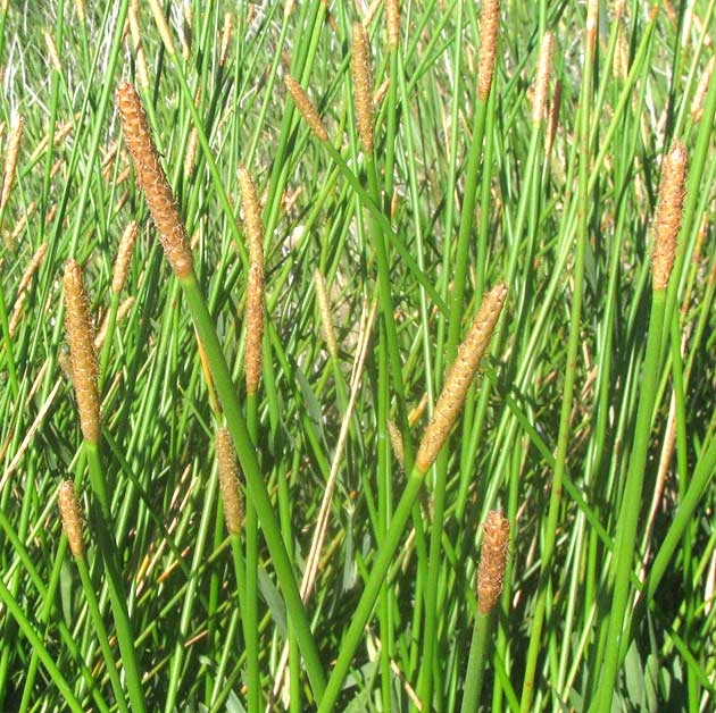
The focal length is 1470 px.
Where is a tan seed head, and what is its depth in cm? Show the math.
Location: (152, 181)
Opposite edges: (123, 83), (186, 276)
Size in the image = √((186 − 123)² + (276 − 83)²) = 203 px
Real size ≈ 4.0 cm
Distance from the camera = focal length × real size / size in the image = 1470 × 4.0 / 203 = 29.0 cm
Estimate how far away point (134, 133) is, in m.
0.289
